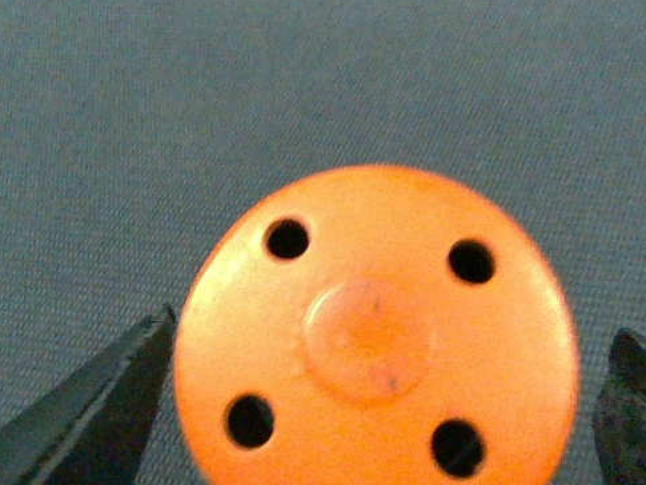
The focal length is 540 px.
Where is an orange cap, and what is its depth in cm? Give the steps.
Location: (378, 351)
Edge pixels: (177, 341), (574, 341)
Size in pixels = 574 − 177 = 397 px
True size ≈ 5.4 cm
Depth = focal length × true size / size in pixels = 540 × 5.4 / 397 = 7.3 cm
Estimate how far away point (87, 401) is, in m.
0.071
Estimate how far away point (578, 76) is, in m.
0.165
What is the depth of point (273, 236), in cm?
7.7
